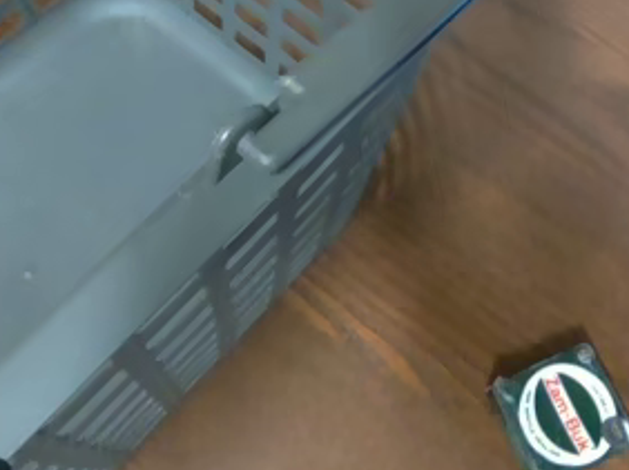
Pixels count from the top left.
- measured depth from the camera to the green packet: 398 mm.
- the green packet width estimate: 67 mm.
